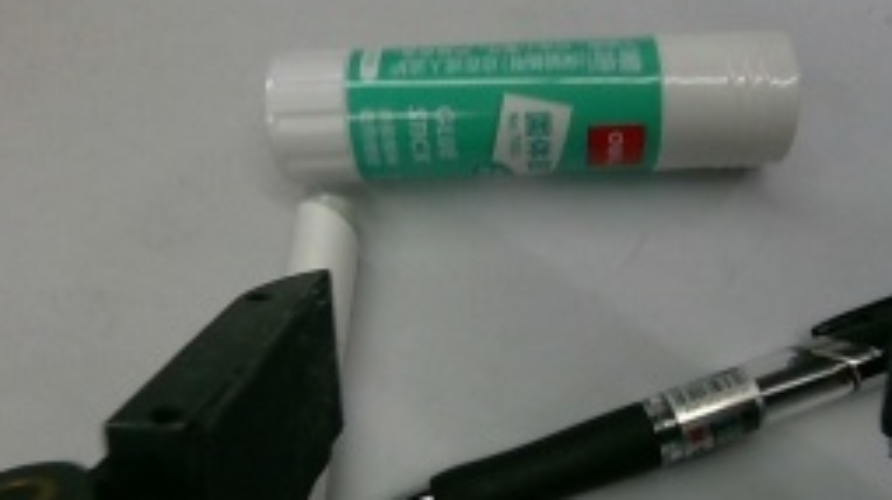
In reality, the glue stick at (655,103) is 2.4 centimeters wide.
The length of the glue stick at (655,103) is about 9.5 centimeters.
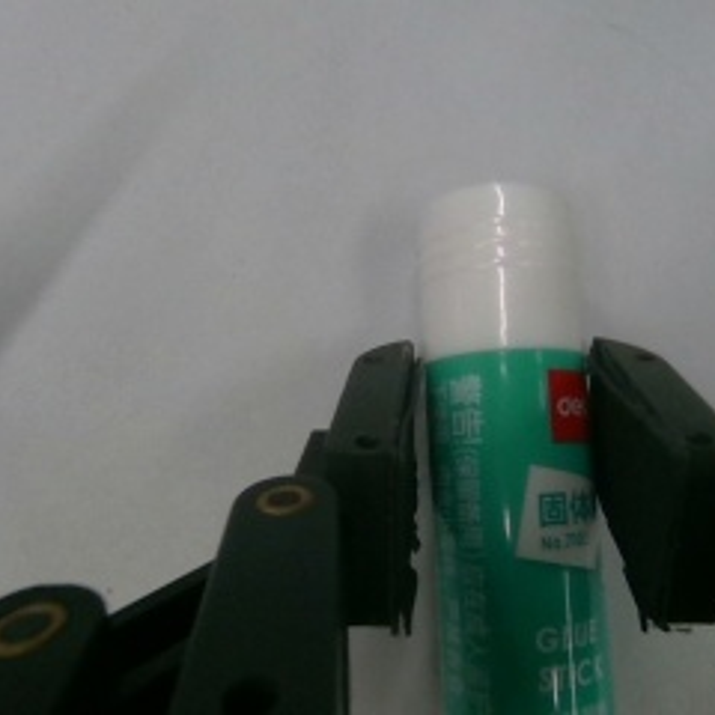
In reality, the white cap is 2.1 centimeters wide.
